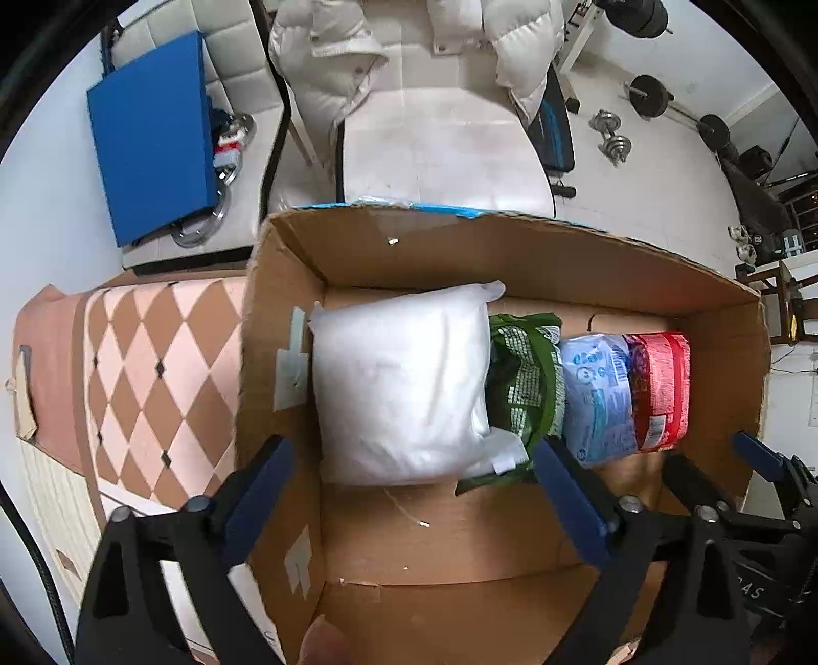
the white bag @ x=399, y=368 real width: 3.3 in
